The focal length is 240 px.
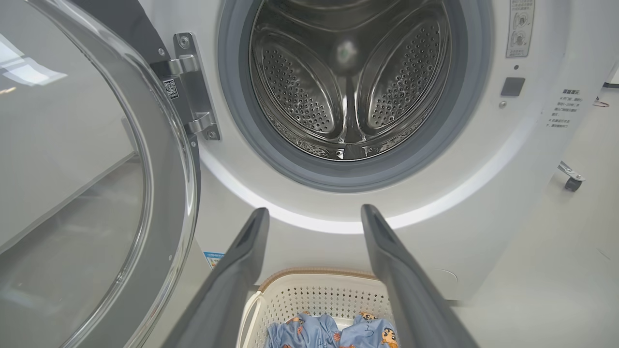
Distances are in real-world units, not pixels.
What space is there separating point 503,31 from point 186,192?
0.361 metres

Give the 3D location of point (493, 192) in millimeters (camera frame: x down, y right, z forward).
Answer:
(14, 270, 343)

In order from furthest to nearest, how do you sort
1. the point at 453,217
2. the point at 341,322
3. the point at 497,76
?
the point at 341,322 → the point at 453,217 → the point at 497,76

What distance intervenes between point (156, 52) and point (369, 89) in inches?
19.16

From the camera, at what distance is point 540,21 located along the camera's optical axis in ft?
0.761

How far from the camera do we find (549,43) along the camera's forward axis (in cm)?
24.1

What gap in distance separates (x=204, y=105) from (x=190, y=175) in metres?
0.160

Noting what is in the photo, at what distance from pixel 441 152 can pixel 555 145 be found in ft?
0.453

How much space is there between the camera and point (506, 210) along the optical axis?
14.05 inches

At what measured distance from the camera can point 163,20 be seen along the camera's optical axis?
268 mm

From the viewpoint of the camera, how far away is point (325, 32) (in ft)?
1.749

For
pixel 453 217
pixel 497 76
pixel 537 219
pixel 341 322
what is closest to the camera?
pixel 497 76

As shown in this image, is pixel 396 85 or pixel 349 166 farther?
pixel 396 85

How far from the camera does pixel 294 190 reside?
398 millimetres

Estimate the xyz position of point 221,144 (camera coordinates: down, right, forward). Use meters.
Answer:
(-0.059, -0.135, 0.360)

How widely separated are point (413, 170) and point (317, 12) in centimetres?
40.7

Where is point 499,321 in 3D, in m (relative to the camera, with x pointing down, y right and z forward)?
(0.315, 0.428, 0.513)

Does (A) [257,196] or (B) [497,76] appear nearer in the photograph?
(B) [497,76]

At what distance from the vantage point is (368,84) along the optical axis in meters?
0.597

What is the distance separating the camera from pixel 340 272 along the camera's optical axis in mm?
440

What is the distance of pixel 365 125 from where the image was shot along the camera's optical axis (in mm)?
653

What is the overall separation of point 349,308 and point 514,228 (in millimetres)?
328
